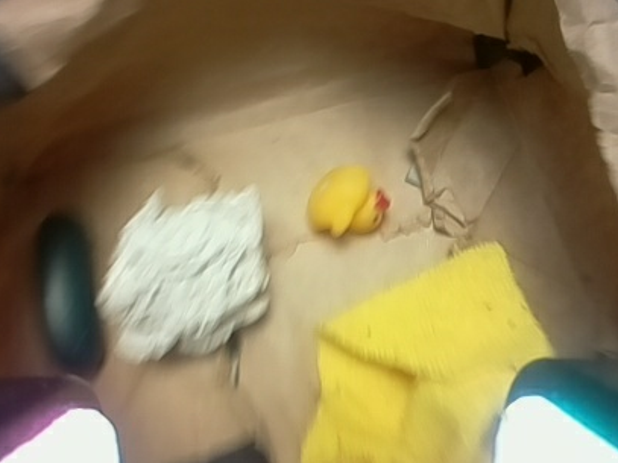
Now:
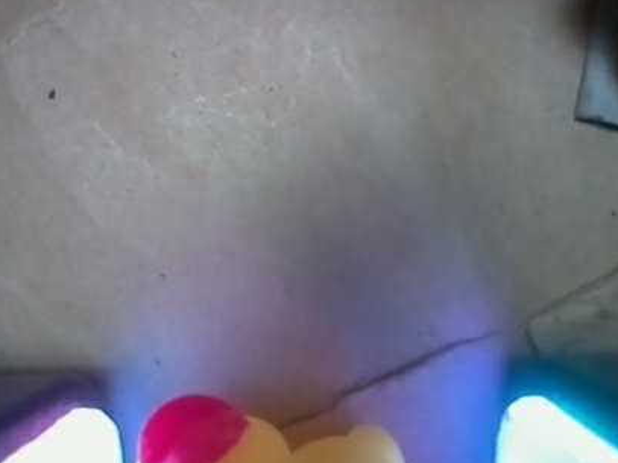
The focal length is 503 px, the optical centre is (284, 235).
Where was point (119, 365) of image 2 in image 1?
[271, 212]
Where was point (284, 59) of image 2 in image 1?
[334, 149]
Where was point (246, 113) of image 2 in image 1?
[321, 159]
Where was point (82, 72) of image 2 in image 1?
[283, 138]
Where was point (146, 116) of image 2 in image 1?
[296, 153]
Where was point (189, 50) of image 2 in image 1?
[311, 140]
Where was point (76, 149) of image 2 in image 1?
[276, 156]
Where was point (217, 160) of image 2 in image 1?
[311, 168]
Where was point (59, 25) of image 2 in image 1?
[281, 126]
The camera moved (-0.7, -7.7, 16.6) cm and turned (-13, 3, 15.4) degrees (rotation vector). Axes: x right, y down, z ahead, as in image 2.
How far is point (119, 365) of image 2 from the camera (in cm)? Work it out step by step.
Same point in image 1: (271, 212)
Lens distortion: small
With the camera's turn undone = (271, 212) rotated by (13, -3, -15.4) degrees = (222, 104)
Disparity in y = 104 − 365 = -261 px
Pixels from centre = 104 − 235 = -131 px
Depth = (focal length × move down − pixels from centre × move ahead) ÷ disparity = (503 × (-7.7) − (-131) × 16.6) ÷ (-261) = (-3873.1 − (-2174.6)) ÷ (-261) = -1698.5 ÷ (-261) = 6.5 cm
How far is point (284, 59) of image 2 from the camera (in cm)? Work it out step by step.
Same point in image 1: (334, 149)
Lens distortion: small
With the camera's turn undone = (334, 149) rotated by (13, -3, -15.4) degrees = (268, 19)
Disparity in y = 19 − 59 = -40 px
Pixels from centre = 19 − 235 = -216 px
Depth = (focal length × move down − pixels from centre × move ahead) ÷ disparity = (503 × (-7.7) − (-216) × 16.6) ÷ (-40) = (-3873.1 − (-3585.6)) ÷ (-40) = -287.5 ÷ (-40) = 7.2 cm
